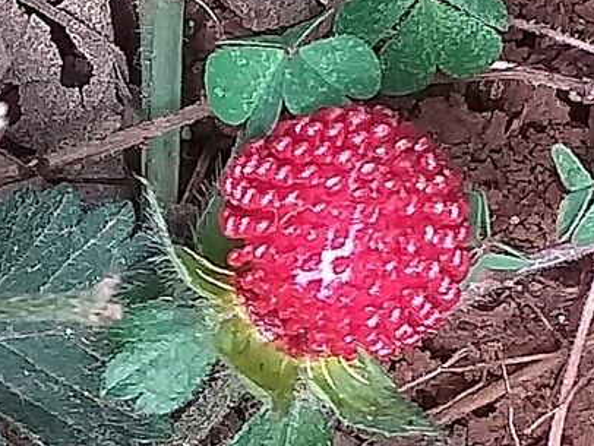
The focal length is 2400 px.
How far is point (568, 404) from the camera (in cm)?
13.1
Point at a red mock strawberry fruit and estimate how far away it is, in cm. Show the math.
Pixel: (344, 234)
Edges: (297, 117), (394, 354)
Size in pixels = sqrt((394 - 297)**2 + (354 - 117)**2) = 256 px
Actual size ~ 1.3 cm
Depth = focal length * actual size / size in pixels = 2400 * 1.3 / 256 = 12.2 cm
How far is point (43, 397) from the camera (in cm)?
12.3
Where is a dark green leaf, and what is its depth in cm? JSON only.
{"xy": [41, 322], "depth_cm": 12.3}
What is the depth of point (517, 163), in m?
0.132
